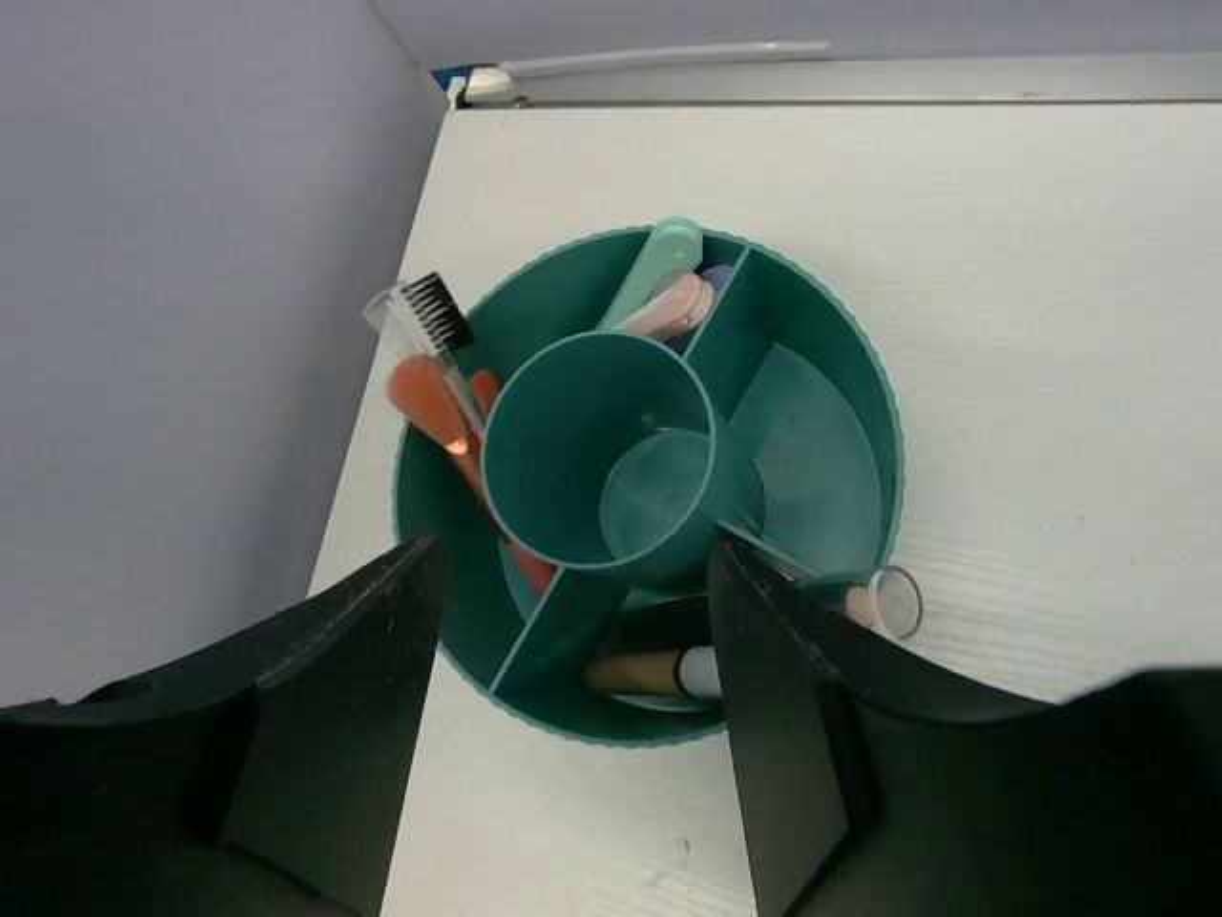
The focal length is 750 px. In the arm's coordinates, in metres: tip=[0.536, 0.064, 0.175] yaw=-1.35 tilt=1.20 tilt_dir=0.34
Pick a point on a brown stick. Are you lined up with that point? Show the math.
Brown stick: pixel (650, 671)
Going straight down, the gripper lands at: (630, 585)
Offset right in the picture: about -0.002 m
Offset up in the picture: about -0.020 m
Picture right, in the arm's axes = (cos(yaw), sin(yaw)) = (cos(-1.35), sin(-1.35)) = (0.219, -0.976)
Picture up, in the arm's axes = (-sin(yaw), cos(yaw)) = (0.976, 0.219)
Move = offset right * picture right + offset up * picture up = -0.002 * (0.219, -0.976) + (-0.020) * (0.976, 0.219) = (-0.020, -0.002) m
New position = tip + move = (0.536, 0.064) + (-0.020, -0.002) = (0.516, 0.062) m
Length of the move = sqrt((-0.020)^2 + (-0.002)^2) = 0.02010 m
Lined up (within 0.02 m)? 0.02010 >= 0.02, so no
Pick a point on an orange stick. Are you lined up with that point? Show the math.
Orange stick: pixel (430, 405)
Going straight down, the gripper lands at: (630, 585)
Offset right in the picture: about -0.061 m
Offset up in the picture: about 0.055 m
Picture right, in the arm's axes = (cos(yaw), sin(yaw)) = (cos(-1.35), sin(-1.35)) = (0.219, -0.976)
Picture up, in the arm's axes = (-sin(yaw), cos(yaw)) = (0.976, 0.219)
Move = offset right * picture right + offset up * picture up = -0.061 * (0.219, -0.976) + 0.055 * (0.976, 0.219) = (0.040, 0.072) m
New position = tip + move = (0.536, 0.064) + (0.040, 0.072) = (0.576, 0.136) m
Length of the move = sqrt(0.040^2 + 0.072^2) = 0.082 m
Lined up (within 0.02 m)? 0.082 >= 0.02, so no
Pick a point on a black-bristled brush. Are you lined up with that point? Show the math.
Black-bristled brush: pixel (436, 316)
Going straight down, the gripper lands at: (630, 585)
Offset right in the picture: about -0.059 m
Offset up in the picture: about 0.081 m
Picture right, in the arm's axes = (cos(yaw), sin(yaw)) = (cos(-1.35), sin(-1.35)) = (0.219, -0.976)
Picture up, in the arm's axes = (-sin(yaw), cos(yaw)) = (0.976, 0.219)
Move = offset right * picture right + offset up * picture up = -0.059 * (0.219, -0.976) + 0.081 * (0.976, 0.219) = (0.066, 0.075) m
New position = tip + move = (0.536, 0.064) + (0.066, 0.075) = (0.602, 0.139) m
Length of the move = sqrt(0.066^2 + 0.075^2) = 0.100 m
Lined up (within 0.02 m)? 0.100 >= 0.02, so no
